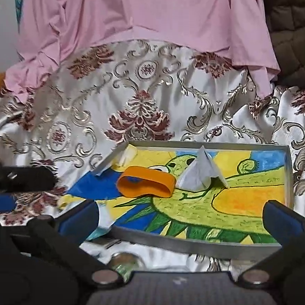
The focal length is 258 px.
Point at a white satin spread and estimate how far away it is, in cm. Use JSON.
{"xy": [94, 107], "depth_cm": 62.4}
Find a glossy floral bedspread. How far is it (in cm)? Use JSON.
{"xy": [143, 93], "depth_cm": 64.2}
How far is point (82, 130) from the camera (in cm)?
59.7
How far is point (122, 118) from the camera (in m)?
0.624
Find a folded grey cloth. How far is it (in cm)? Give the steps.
Position in the image: (203, 173)
Edge pixels: (182, 189), (217, 165)
Size in the image = sqrt((217 - 182)^2 + (189 - 165)^2) = 42 px
Physical size: about 7.3 cm
Distance = focal length * physical size / size in the image = 258 * 7.3 / 42 = 44.8 cm
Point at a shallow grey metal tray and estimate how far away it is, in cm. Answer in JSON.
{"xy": [205, 245], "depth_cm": 28.5}
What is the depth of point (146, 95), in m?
0.639
